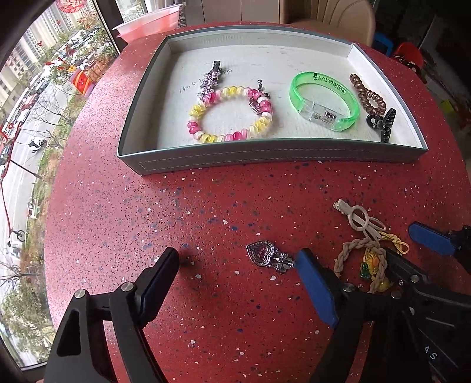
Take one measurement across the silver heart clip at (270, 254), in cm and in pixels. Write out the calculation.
True span ≈ 1.7 cm
Edge pixels: (266, 267), (274, 243)
Apparent span = sqrt((274 - 266)^2 + (267 - 243)^2) = 25 px
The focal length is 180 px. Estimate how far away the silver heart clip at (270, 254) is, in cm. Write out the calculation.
Distance from the camera = focal length * true span / apparent span = 180 * 1.7 / 25 = 12.2 cm
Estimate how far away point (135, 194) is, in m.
0.136
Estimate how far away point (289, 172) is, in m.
0.138
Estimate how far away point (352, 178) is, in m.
0.136
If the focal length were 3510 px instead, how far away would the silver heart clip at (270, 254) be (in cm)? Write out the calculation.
Distance from the camera = focal length * true span / apparent span = 3510 * 1.7 / 25 = 238.7 cm
